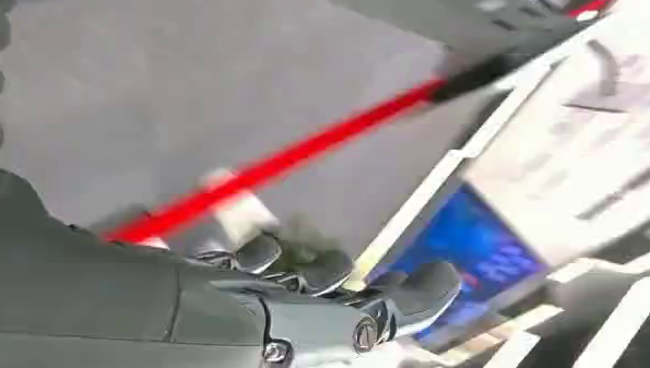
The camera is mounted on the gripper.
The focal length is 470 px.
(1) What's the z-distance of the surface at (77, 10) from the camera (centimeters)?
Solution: Estimated at 138.4 cm.
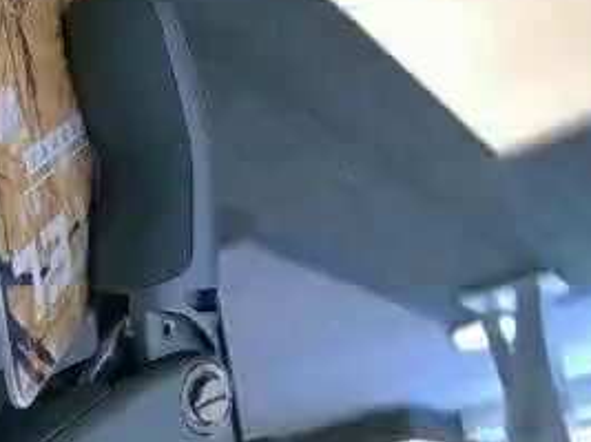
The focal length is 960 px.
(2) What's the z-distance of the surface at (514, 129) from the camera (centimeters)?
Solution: Estimated at 53.7 cm.
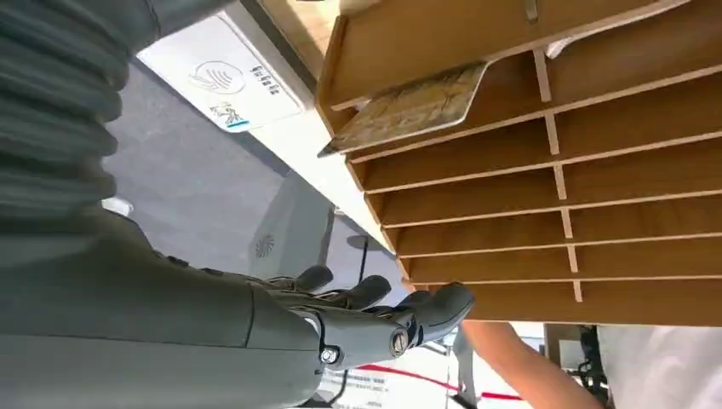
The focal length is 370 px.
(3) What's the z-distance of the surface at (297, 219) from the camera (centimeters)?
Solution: Estimated at 143.3 cm.
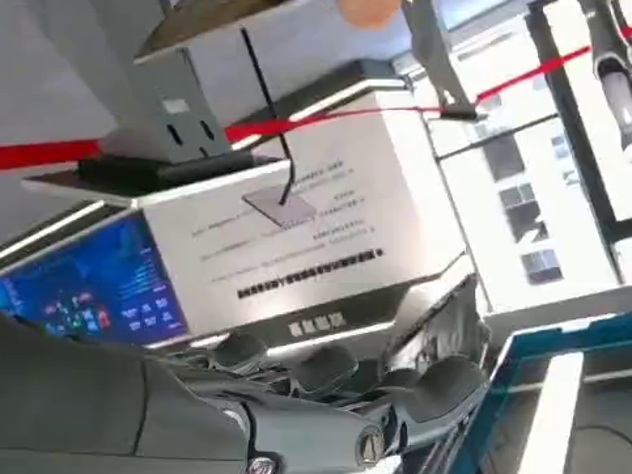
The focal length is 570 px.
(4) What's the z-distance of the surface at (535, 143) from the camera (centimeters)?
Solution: Estimated at 583.5 cm.
